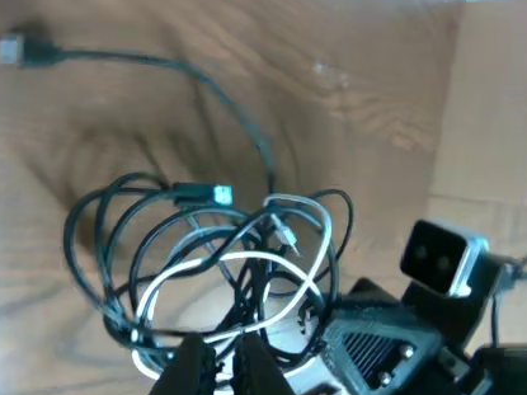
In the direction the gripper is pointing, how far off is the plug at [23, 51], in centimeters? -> 17.7 cm
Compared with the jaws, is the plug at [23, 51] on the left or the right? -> Left
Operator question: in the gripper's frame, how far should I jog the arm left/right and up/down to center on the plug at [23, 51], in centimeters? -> Left 11.3 cm, up 5.1 cm
